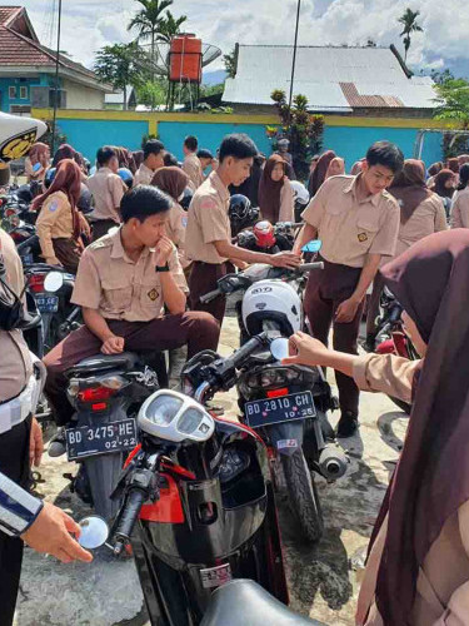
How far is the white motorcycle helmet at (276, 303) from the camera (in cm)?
297.7
